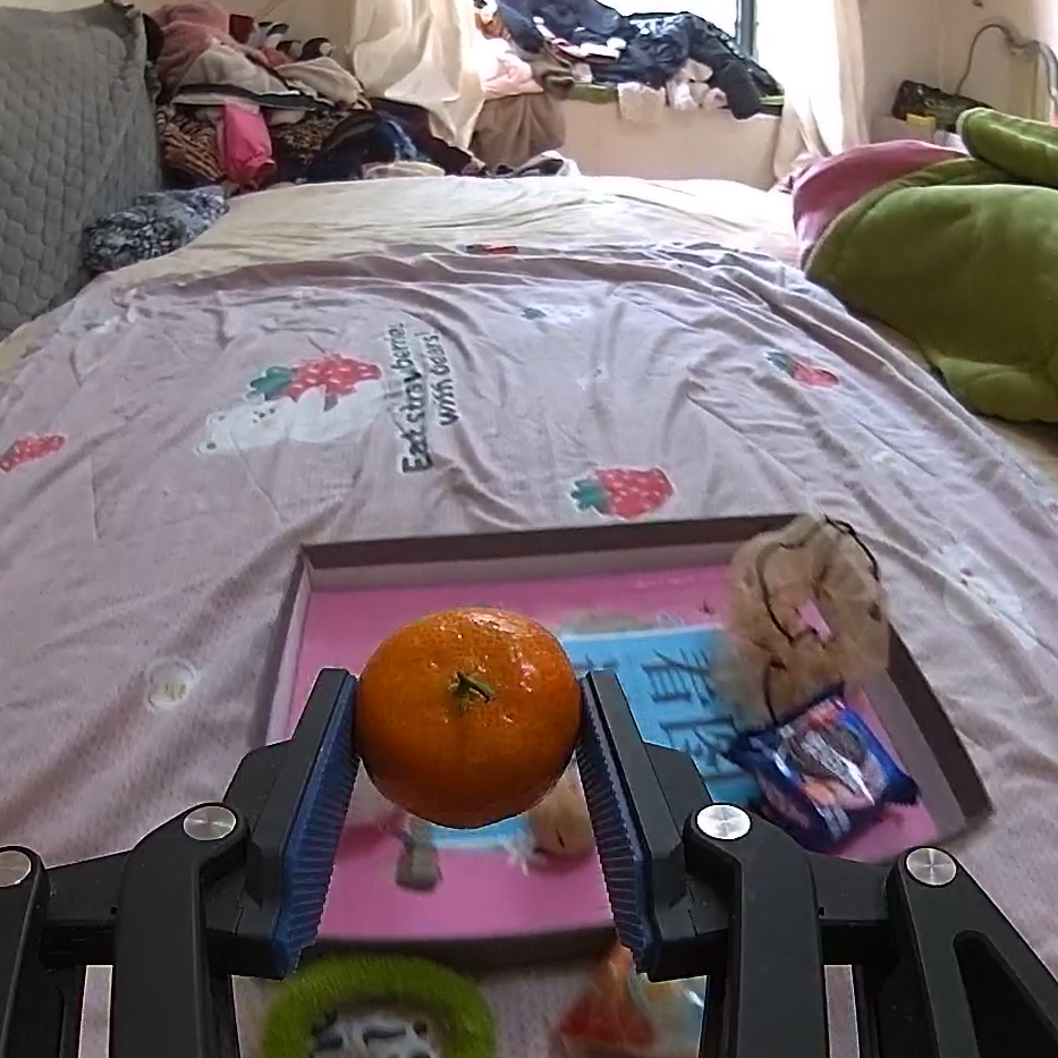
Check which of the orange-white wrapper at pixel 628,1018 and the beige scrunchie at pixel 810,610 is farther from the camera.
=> beige scrunchie
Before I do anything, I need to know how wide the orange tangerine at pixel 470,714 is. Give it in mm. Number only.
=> 36
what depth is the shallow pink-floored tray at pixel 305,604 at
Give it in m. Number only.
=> 0.372
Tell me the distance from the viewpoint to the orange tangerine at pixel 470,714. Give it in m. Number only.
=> 0.102
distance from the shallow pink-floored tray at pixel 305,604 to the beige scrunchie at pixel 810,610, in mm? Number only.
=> 262
